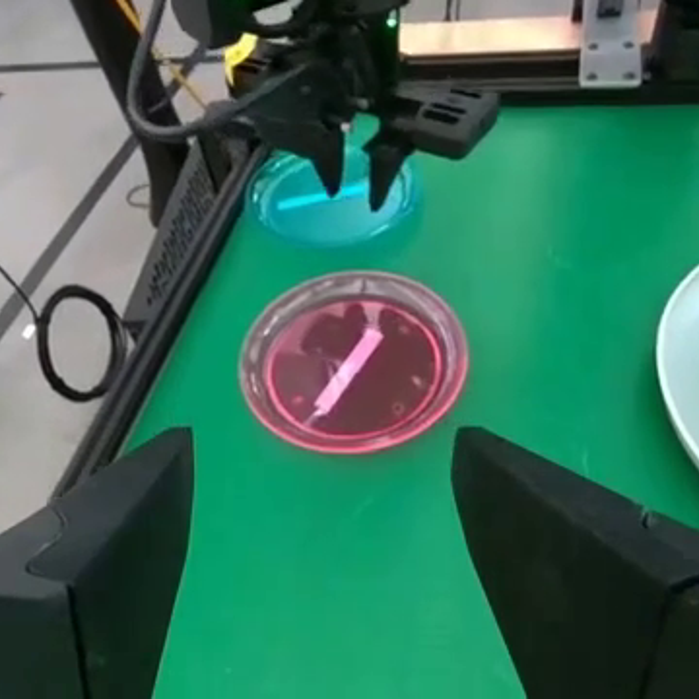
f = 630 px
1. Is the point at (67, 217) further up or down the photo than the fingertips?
up
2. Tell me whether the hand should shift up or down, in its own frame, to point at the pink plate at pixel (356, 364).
down
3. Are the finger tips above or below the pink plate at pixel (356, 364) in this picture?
below
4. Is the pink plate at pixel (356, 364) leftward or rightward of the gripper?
right
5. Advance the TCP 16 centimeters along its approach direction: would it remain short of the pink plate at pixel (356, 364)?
yes
